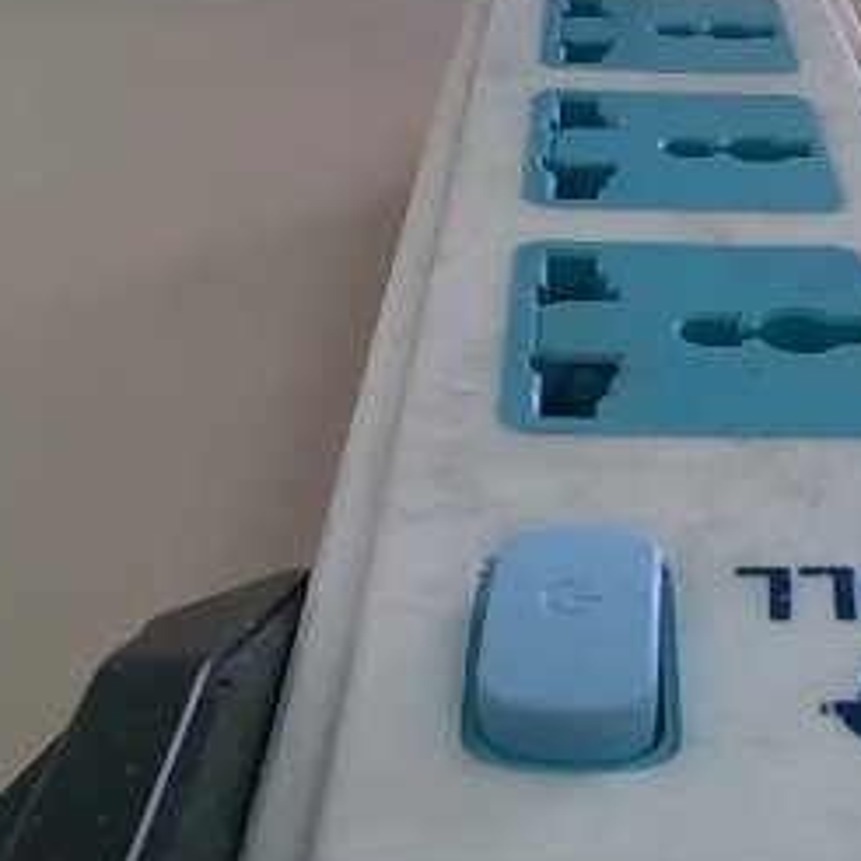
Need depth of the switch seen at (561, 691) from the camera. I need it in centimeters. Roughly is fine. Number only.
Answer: 8
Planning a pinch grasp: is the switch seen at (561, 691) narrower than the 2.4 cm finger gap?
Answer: Yes.
